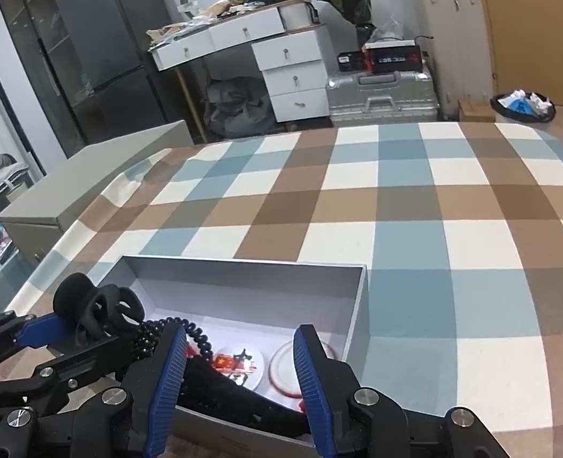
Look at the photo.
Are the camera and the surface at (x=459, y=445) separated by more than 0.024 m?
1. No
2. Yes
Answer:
2
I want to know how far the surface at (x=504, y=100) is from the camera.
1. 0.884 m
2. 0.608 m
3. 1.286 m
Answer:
1
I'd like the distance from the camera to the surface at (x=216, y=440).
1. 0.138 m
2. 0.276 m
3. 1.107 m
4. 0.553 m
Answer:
1
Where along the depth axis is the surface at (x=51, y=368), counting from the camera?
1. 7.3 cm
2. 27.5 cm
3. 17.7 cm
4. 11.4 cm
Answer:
4
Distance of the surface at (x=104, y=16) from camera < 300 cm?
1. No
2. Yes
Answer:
2
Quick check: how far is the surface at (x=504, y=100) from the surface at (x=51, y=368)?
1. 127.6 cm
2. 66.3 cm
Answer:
1
